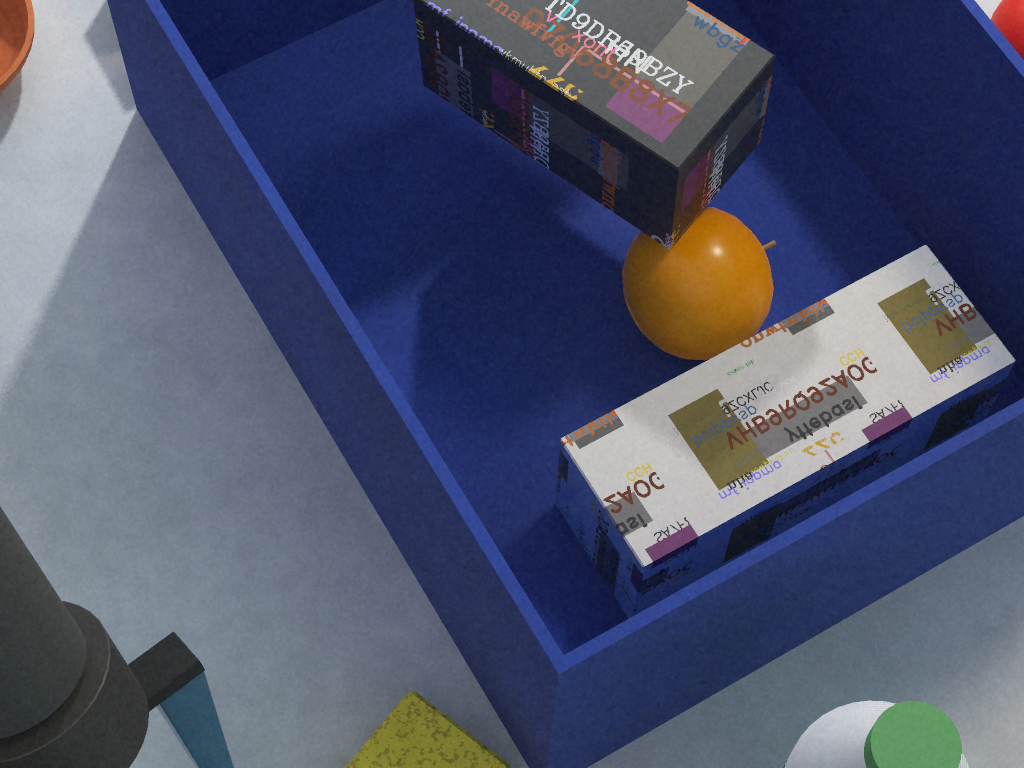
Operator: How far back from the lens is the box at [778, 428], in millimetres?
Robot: about 867mm
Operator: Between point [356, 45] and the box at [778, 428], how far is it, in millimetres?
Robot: about 318mm
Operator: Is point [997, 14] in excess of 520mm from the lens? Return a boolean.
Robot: true
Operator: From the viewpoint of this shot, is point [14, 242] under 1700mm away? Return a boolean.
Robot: true
